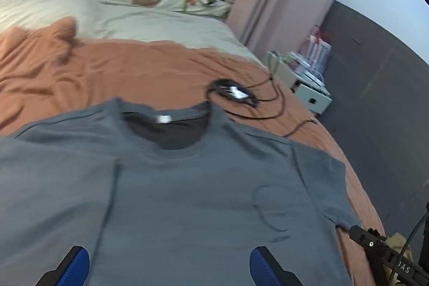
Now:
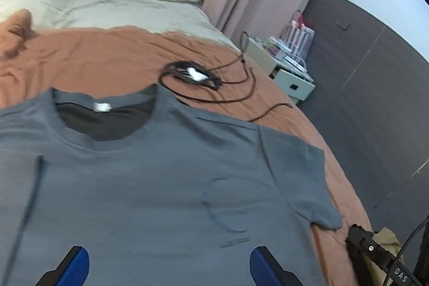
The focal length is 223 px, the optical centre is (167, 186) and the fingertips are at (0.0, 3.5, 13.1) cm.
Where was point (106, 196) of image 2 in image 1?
[177, 198]
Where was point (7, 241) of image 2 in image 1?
[89, 236]
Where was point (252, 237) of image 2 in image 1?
[291, 235]
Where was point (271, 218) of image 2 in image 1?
[305, 220]
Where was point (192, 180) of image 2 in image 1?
[244, 186]
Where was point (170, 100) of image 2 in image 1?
[222, 116]
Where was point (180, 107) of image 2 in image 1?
[231, 123]
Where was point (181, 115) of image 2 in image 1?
[231, 129]
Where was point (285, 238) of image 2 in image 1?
[316, 237]
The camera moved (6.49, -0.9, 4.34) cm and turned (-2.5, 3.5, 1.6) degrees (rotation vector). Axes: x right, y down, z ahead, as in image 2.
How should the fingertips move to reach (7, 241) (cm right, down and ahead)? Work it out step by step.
Same point in image 1: (89, 236)
Lens distortion: too large to triangulate
Depth: about 17.4 cm
Right of the camera: about -15.9 cm
Down from the camera: about 5.4 cm
From the fingertips = (right, down, depth) - fingertips = (-15.9, 5.4, 17.4) - (0.0, 3.5, 13.1) = (-15.9, 1.9, 4.3) cm
Would closing now pinch that exact spot? no
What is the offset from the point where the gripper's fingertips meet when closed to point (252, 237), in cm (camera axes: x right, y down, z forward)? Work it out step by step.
Same point in image 1: (291, 235)
Lens distortion: too large to triangulate
Depth: about 26.6 cm
Right of the camera: about 10.9 cm
Down from the camera: about 6.4 cm
From the fingertips = (right, down, depth) - fingertips = (10.9, 6.4, 26.6) - (0.0, 3.5, 13.1) = (10.9, 2.9, 13.5) cm
Would closing now pinch that exact spot? no
